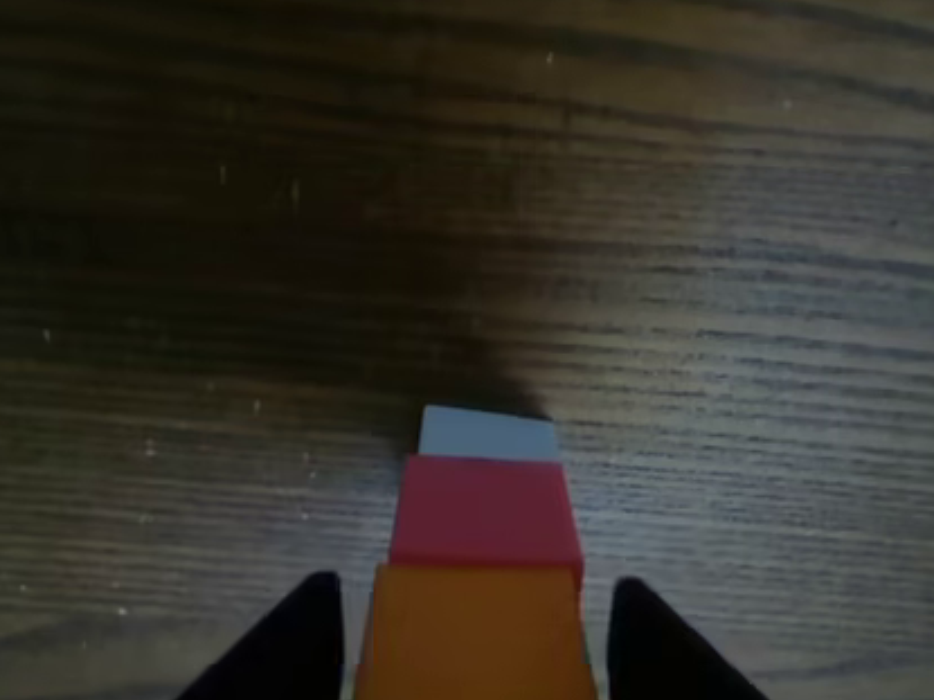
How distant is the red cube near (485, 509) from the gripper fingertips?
1.5 cm.

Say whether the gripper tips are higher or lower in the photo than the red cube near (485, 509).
Lower.

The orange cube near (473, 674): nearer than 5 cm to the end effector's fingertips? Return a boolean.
True

